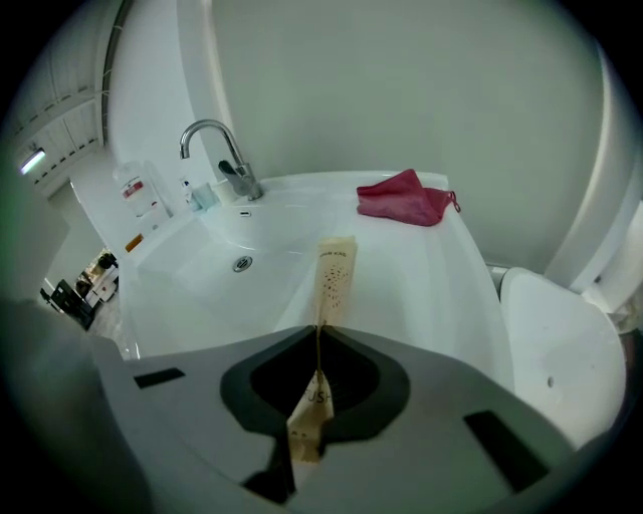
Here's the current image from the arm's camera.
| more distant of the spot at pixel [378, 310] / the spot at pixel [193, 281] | the spot at pixel [193, 281] |
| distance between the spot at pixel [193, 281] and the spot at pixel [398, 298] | 23 in |
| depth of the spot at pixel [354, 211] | 12 in |
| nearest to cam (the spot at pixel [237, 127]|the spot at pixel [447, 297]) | the spot at pixel [447, 297] |
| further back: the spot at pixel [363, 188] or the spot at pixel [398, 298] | the spot at pixel [363, 188] |
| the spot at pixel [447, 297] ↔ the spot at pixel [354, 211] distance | 9 in |
